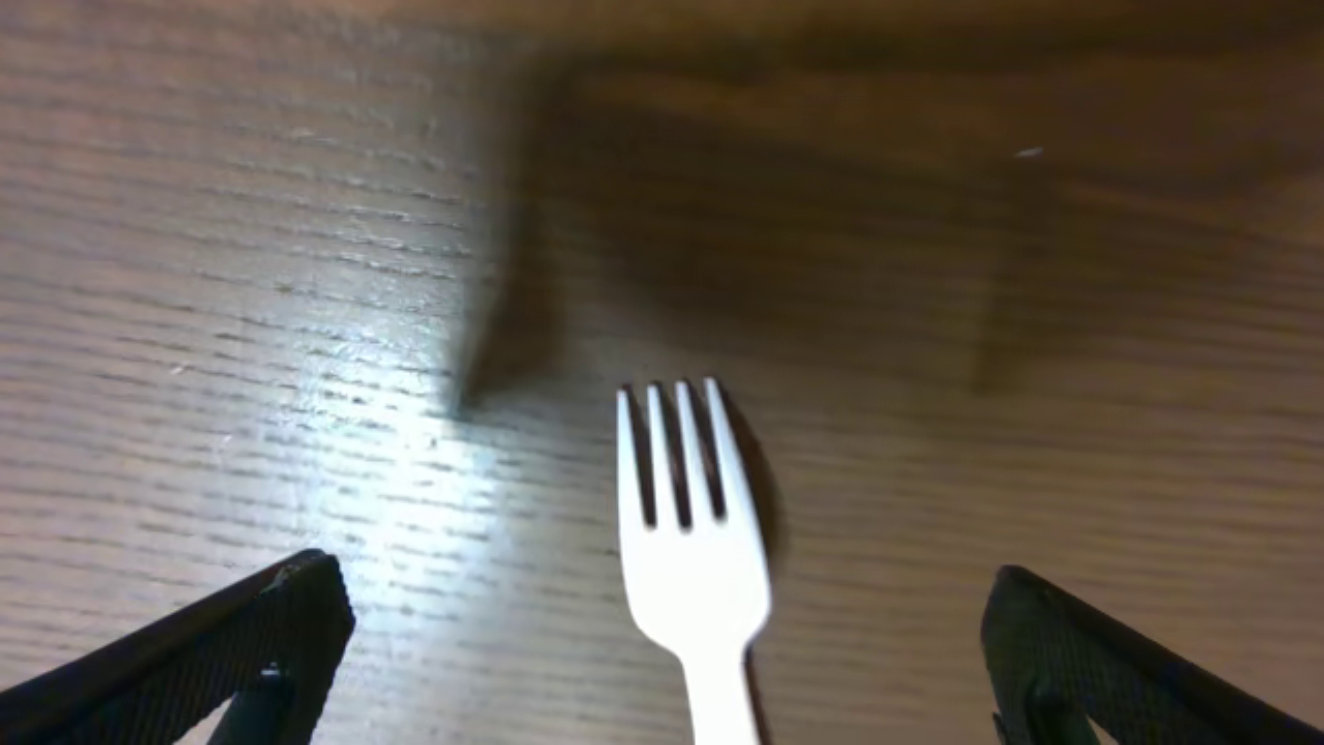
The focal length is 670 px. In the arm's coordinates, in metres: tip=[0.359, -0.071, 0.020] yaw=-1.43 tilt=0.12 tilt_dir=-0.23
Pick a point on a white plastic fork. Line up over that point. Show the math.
White plastic fork: at (691, 568)
Where the gripper would land: (649, 522)
Gap right in the picture ≈ 0.008 m
Gap up in the picture ≈ -0.009 m
Picture right, in the arm's axes = (cos(yaw), sin(yaw)) = (cos(-1.43), sin(-1.43)) = (0.140, -0.990)
Picture up, in the arm's axes = (-sin(yaw), cos(yaw)) = (0.990, 0.140)
Move = gap right · picture right + gap up · picture up = 0.008 · (0.140, -0.990) + (-0.009) · (0.990, 0.140) = (-0.008, -0.009) m
Goal = tip + move = (0.359, -0.071) + (-0.008, -0.009) = (0.351, -0.080) m
Distance to move = √((-0.008)² + (-0.009)²) = 0.012 m
Lined up before moving (within 0.02 m)? 0.012 < 0.02, so yes
